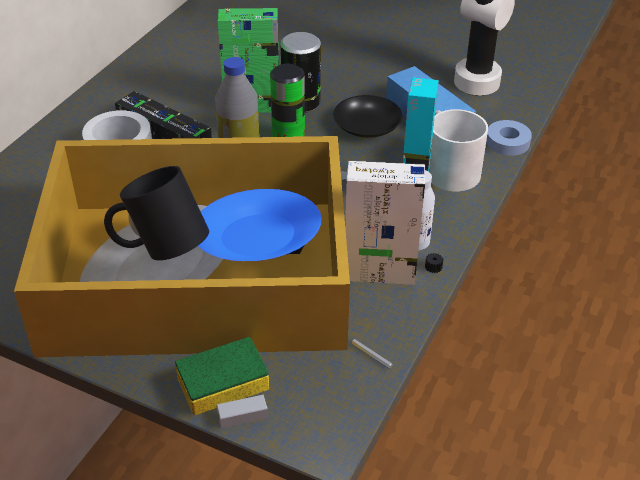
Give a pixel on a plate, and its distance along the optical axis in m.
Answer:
(259, 224), 1.282 m

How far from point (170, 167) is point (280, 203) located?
172 mm

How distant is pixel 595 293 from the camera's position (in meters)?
2.47

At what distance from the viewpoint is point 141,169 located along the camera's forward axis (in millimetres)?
1375

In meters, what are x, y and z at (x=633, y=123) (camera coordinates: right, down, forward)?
(1.000, -0.372, 3.034)

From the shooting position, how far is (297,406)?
3.794 feet

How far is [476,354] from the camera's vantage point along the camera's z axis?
231.6cm

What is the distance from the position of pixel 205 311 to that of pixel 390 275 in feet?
0.91

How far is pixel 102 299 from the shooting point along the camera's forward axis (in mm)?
1145

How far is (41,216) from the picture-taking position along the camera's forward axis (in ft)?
4.04

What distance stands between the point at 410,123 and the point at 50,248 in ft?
1.69

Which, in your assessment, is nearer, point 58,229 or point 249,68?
point 58,229

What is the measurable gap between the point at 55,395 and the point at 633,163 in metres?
1.85

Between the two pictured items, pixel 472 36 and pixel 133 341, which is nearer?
pixel 133 341

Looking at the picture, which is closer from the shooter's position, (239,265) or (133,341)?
(133,341)

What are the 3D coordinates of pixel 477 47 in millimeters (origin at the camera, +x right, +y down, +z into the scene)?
(266, -326, 1608)

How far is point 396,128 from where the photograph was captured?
5.192 ft

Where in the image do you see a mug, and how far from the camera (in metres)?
(457, 157), 1.418 metres

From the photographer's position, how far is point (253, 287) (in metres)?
1.14
